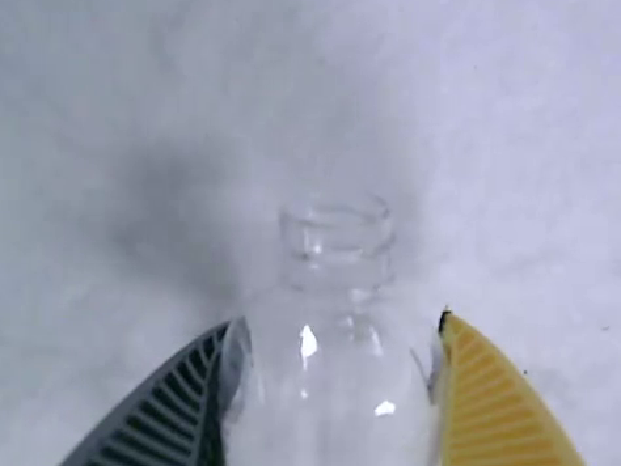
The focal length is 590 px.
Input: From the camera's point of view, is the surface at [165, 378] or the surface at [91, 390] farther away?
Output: The surface at [91, 390] is deeper.
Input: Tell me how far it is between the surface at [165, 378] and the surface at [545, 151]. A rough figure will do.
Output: About 10 cm.
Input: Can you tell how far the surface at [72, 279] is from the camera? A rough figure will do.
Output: I'd say 13 cm.
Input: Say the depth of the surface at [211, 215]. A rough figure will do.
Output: Estimated at 13 cm.
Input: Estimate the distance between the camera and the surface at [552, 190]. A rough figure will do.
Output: Maybe 14 cm.
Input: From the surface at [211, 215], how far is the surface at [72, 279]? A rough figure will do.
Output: Looks like 3 cm.
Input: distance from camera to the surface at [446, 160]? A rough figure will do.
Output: Its depth is about 13 cm.
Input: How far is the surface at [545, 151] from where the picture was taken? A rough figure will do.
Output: Roughly 13 cm from the viewpoint.
